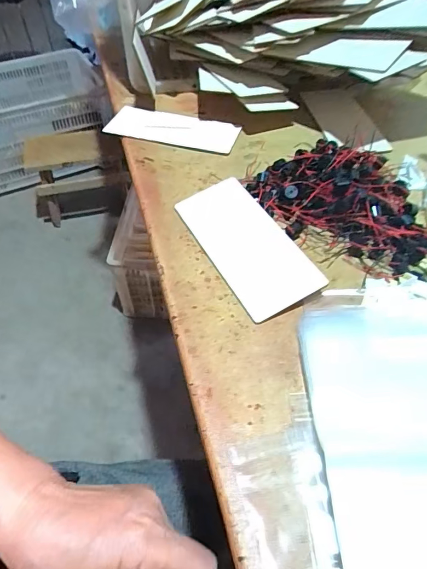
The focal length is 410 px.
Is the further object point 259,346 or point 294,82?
point 294,82

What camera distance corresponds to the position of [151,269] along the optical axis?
1.031m

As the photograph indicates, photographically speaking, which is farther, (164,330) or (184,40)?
(164,330)

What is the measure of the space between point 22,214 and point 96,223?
1.085ft

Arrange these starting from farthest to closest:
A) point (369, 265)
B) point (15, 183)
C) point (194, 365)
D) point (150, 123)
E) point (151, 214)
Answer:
point (15, 183)
point (150, 123)
point (151, 214)
point (369, 265)
point (194, 365)

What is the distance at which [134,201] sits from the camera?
126.8cm

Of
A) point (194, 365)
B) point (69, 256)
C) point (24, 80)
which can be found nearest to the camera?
point (194, 365)

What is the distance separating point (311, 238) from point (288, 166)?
88 mm

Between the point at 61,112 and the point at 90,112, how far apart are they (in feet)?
0.321

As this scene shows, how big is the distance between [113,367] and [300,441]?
3.003ft

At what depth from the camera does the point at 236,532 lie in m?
0.213

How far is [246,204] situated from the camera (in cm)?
36.9

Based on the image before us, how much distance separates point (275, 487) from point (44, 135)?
4.874 ft

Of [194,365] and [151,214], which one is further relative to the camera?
[151,214]

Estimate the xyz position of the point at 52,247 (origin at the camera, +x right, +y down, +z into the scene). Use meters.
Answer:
(-0.559, -0.128, 1.420)

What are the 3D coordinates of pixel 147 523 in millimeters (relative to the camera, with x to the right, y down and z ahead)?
(-38, 136, 233)

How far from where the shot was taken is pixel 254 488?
0.225 metres

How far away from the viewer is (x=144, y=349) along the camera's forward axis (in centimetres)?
111.2

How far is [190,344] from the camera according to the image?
0.286m

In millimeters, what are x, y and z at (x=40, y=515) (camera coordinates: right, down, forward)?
(-100, 134, 238)

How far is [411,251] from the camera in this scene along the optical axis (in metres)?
0.337

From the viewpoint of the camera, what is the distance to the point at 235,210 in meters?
0.367

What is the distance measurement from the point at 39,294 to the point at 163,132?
93.0 cm
